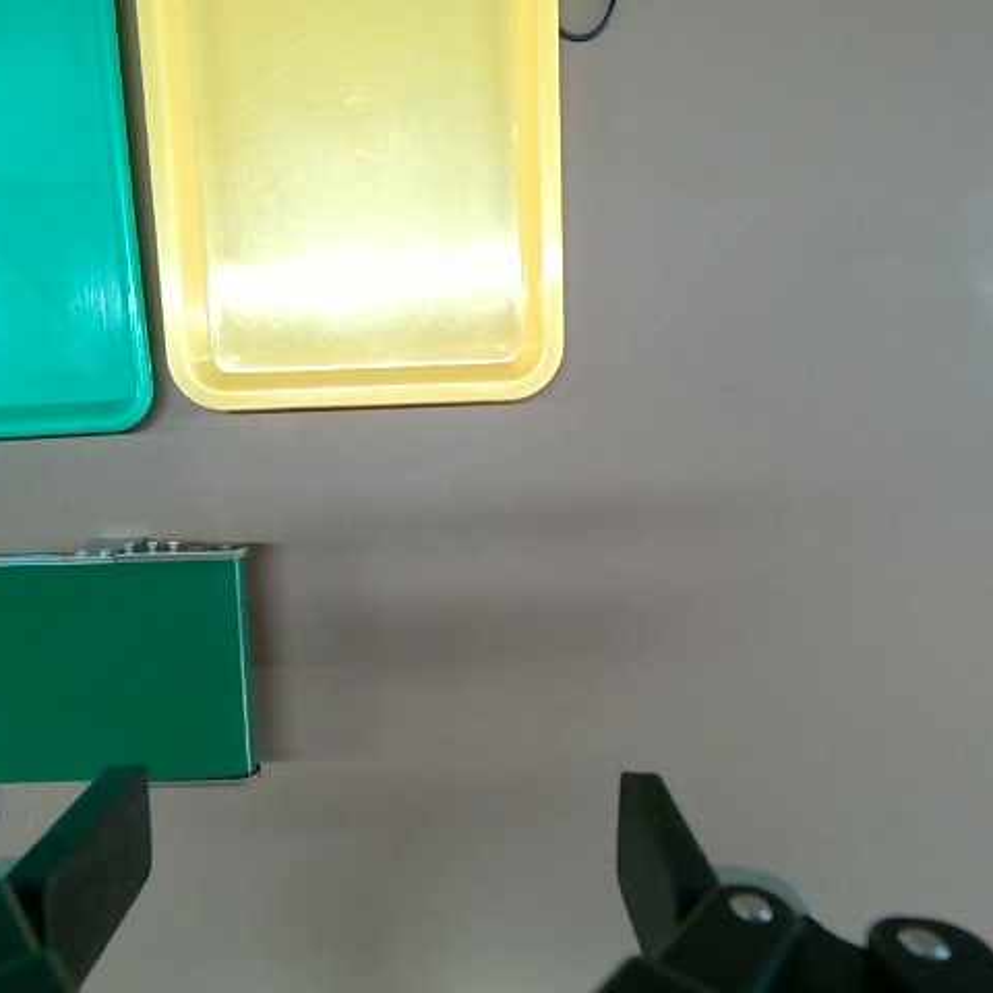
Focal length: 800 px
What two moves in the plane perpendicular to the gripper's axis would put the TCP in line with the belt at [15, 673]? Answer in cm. Left: 26.5cm; down: 9.4cm.
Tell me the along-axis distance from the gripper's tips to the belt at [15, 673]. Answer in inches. About 13.7in.
